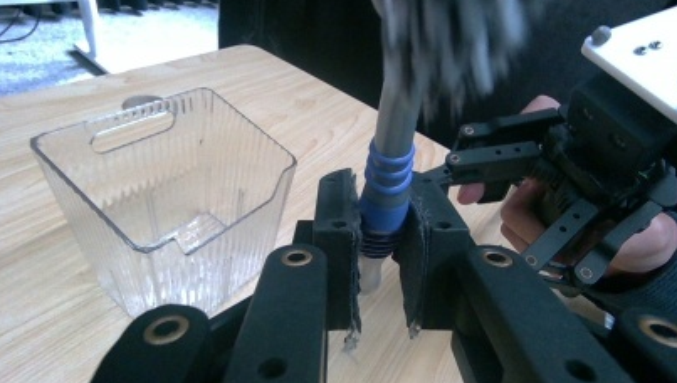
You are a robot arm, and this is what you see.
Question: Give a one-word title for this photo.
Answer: Gripping

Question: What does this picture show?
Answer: A black gripper holds a grey and blue brush-like tool above a wooden table, beside a clear container and a person's hand in another black device.

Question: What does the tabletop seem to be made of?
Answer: It seems to be made of light-coloured wood.

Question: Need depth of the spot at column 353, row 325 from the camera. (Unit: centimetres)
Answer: Looks like 8.4 centimeters.

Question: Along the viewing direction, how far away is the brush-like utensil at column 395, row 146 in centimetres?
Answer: 7.8 centimeters, roughly.

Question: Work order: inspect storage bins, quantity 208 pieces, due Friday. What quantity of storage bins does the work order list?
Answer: The work order lists 208 pieces.

